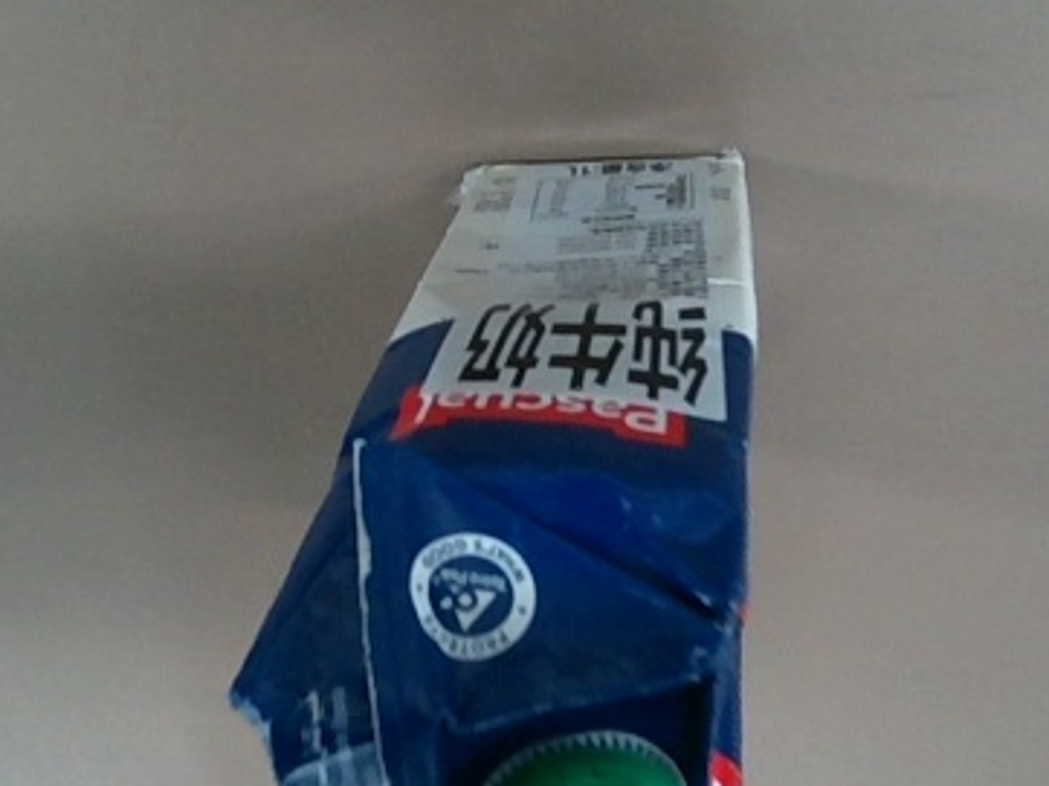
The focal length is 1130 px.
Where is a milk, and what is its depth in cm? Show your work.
Position in the image: (546, 665)
Opposite edges: (291, 571), (746, 585)
Size in pixels = sqrt((746 - 291)**2 + (585 - 571)**2) = 455 px
Actual size ~ 6.1 cm
Distance from the camera = focal length * actual size / size in pixels = 1130 * 6.1 / 455 = 15.1 cm
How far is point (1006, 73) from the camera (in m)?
0.278
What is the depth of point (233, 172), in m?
0.314
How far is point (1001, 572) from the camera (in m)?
0.352
